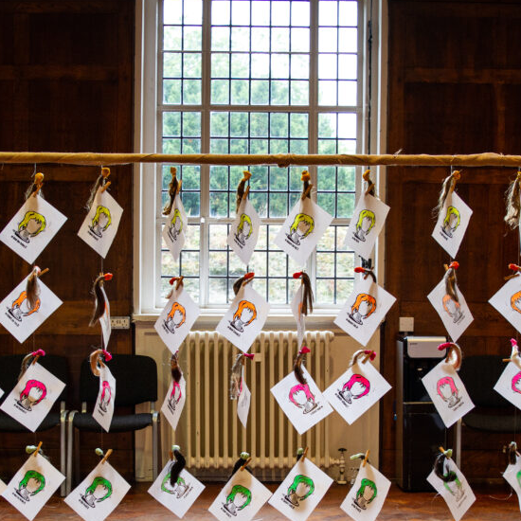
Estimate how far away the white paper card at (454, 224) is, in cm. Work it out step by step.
Edge pixels: (453, 191), (453, 258)
Actual size ≈ 29.5 cm
Apparent size = 258 − 191 = 67 px
Focal length ≈ 1060 px
Depth = focal length × actual size / apparent size = 1060 × 29.5 / 67 = 466.7 cm
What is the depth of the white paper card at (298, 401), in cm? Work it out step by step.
Edge pixels: (285, 376), (317, 423)
Actual size ≈ 25.0 cm
Apparent size = √((317 − 285)² + (423 − 376)²) = 57 px
Depth = focal length × actual size / apparent size = 1060 × 25.0 / 57 = 464.9 cm
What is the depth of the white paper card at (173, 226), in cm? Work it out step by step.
Edge pixels: (179, 194), (170, 253)
Actual size ≈ 25.8 cm
Apparent size = √((179 − 170)² + (253 − 194)²) = 60 px
Depth = focal length × actual size / apparent size = 1060 × 25.8 / 60 = 455.8 cm
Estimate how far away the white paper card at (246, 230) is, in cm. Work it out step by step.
Edge pixels: (245, 196), (245, 264)
Actual size ≈ 29.3 cm
Apparent size = 264 − 196 = 68 px
Depth = focal length × actual size / apparent size = 1060 × 29.3 / 68 = 456.7 cm
